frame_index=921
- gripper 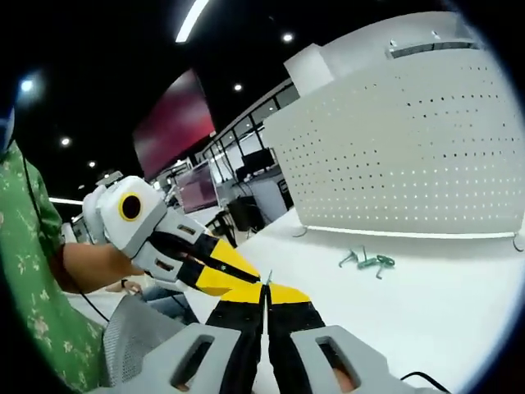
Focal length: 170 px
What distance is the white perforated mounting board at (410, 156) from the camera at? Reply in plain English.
It's roughly 0.24 metres from the lens.
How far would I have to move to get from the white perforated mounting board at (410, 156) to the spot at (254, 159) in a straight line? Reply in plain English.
2.86 metres
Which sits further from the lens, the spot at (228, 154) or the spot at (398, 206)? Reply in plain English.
The spot at (228, 154), by depth.
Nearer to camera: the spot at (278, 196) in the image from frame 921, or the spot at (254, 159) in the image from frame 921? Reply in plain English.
It's the spot at (278, 196) in the image from frame 921.
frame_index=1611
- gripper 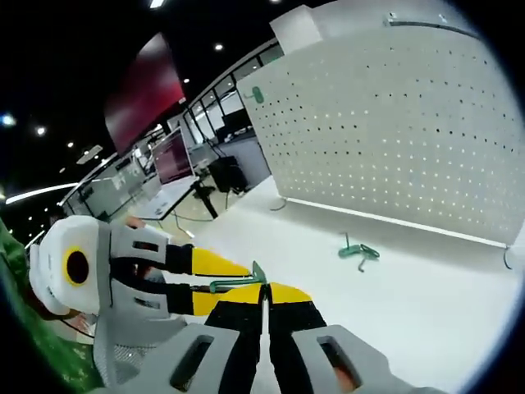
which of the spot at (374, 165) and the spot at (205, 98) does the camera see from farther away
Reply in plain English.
The spot at (205, 98) is farther.
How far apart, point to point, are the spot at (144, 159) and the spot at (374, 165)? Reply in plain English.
Straight line: 5.54 metres.
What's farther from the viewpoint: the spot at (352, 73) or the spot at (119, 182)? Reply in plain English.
That's the spot at (119, 182).
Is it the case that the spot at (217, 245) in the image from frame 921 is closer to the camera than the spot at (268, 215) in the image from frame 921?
Yes.
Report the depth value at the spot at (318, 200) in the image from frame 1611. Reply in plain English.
I'd estimate 0.44 metres.
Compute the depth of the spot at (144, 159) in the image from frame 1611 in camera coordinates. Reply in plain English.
About 4.13 metres.
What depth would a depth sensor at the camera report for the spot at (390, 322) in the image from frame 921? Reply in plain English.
About 0.16 metres.
